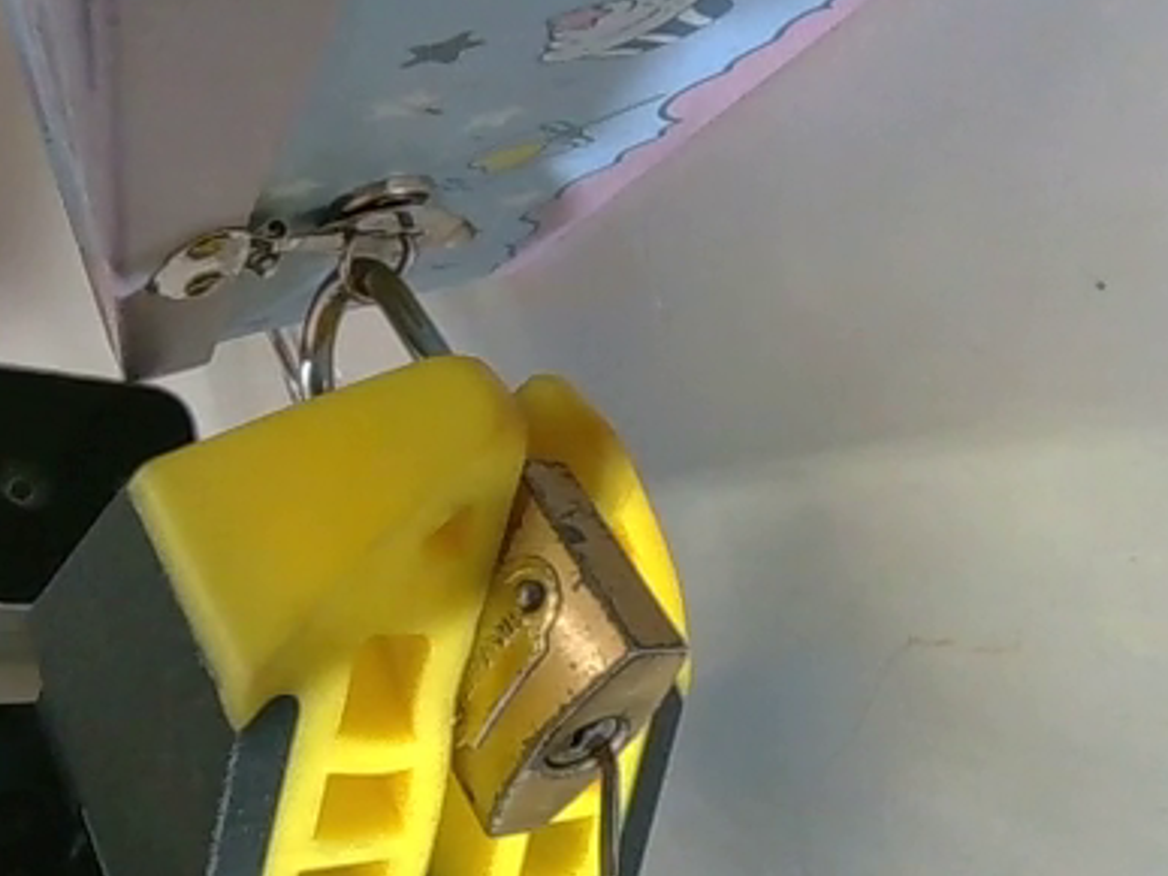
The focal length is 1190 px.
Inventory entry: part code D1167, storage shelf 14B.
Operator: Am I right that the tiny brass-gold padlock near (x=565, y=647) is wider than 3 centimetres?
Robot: no
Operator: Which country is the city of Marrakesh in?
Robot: Marrakesh is in Morocco.
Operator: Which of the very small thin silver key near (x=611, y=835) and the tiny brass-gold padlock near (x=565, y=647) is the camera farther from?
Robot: the very small thin silver key
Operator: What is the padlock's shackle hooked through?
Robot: The metal latch on the box
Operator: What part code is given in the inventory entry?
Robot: The part code is D1167.
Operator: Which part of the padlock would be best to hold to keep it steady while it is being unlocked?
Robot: The sides of its body
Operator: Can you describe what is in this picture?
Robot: Yellow gripper fingers are around a worn brass padlock that hangs from the latch of a pale blue box with cartoon pictures on it.
